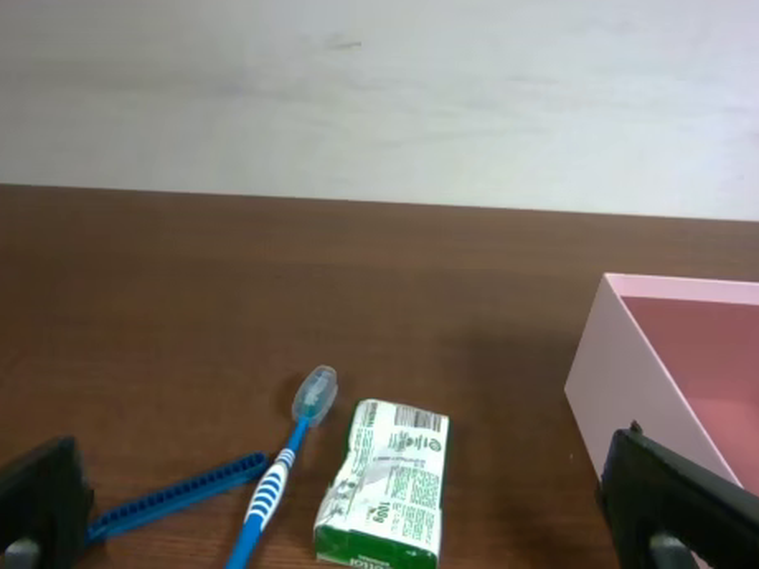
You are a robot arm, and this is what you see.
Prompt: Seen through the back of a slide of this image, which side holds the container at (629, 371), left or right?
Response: left

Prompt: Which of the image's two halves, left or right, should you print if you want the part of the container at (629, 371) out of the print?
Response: left

